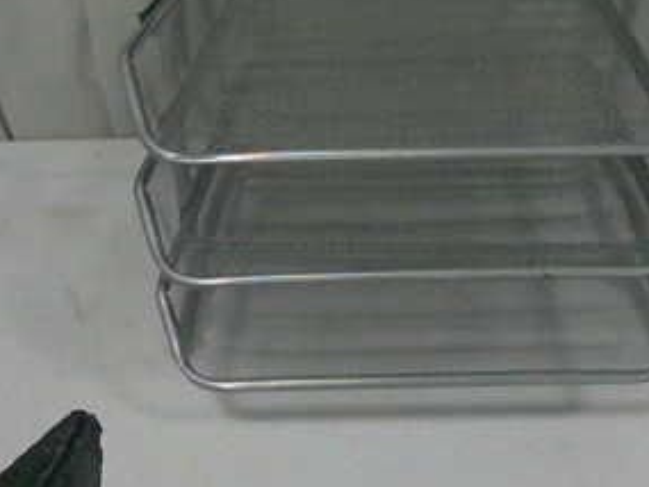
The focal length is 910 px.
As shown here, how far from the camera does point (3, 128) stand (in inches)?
29.19

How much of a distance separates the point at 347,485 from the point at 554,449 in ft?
0.341

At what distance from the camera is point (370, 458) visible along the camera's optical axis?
0.448m

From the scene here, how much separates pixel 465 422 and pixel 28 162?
423mm

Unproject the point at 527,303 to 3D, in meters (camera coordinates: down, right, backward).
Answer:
(0.036, 0.121, -0.540)

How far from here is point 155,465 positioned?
45.2 cm

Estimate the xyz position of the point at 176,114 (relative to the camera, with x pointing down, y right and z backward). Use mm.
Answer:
(-61, -69, -427)

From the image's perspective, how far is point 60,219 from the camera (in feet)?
2.111

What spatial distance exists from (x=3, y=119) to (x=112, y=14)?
14.6cm

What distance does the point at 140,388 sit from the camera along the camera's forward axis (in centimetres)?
49.9

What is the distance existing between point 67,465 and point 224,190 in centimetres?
46.3

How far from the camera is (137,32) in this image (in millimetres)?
413

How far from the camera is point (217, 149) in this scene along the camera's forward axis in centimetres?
39.4

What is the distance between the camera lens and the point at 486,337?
1.695 ft

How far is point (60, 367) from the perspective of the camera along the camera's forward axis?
517 millimetres

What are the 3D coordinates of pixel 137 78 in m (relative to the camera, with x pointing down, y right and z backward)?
(-0.073, -0.082, -0.400)

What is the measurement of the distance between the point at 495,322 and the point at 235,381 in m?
0.163
